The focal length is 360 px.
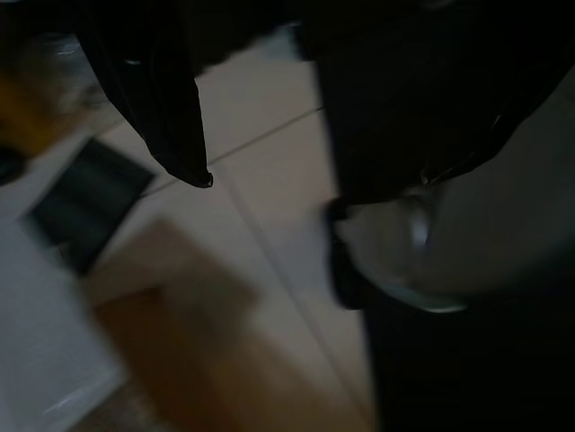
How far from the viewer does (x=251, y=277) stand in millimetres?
568

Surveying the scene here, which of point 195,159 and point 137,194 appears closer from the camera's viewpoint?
point 195,159

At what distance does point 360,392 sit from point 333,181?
345mm

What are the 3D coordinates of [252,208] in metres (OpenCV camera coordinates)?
(-0.054, -0.025, 0.588)

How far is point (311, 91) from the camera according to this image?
65.0 cm

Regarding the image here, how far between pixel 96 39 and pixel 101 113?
2.065 feet

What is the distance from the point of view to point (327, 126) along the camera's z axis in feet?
2.166

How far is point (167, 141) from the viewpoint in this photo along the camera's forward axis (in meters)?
0.085

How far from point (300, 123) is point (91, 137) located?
14.01 inches

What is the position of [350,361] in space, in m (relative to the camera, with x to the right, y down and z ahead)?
(0.103, 0.214, 0.553)

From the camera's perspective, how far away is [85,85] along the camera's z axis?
584 millimetres

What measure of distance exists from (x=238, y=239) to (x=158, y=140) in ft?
1.632

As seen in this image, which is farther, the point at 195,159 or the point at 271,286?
the point at 271,286

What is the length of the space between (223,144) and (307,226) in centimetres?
20.2

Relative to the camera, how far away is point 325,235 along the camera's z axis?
0.583 meters

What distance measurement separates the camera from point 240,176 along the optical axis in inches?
23.54

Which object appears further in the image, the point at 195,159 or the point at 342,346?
the point at 342,346

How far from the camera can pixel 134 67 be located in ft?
0.221

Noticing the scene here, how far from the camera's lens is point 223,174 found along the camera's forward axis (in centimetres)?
59.8

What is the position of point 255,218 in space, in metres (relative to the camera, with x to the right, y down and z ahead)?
(-0.048, -0.009, 0.585)

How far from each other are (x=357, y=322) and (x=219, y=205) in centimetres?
29.1
